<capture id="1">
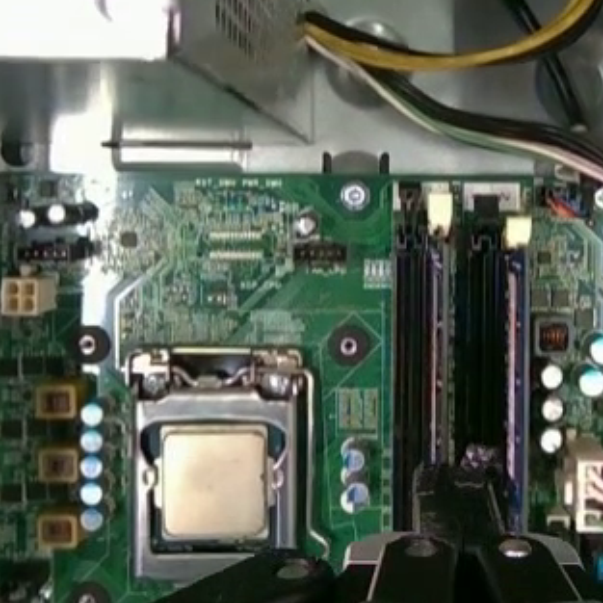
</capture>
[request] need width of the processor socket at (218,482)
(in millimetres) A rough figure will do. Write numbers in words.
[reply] thirty-one millimetres
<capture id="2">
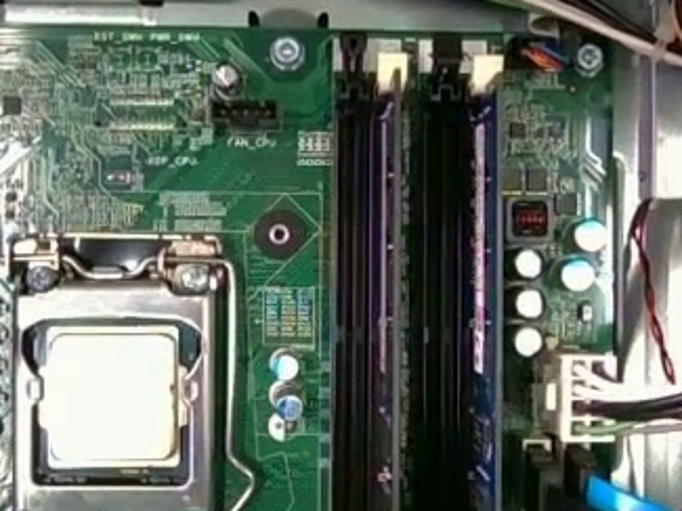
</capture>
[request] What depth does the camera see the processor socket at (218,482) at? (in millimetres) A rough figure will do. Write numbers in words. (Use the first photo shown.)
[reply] two hundred sixteen millimetres
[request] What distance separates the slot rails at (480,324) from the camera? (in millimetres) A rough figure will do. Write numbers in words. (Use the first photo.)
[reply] two hundred fourteen millimetres
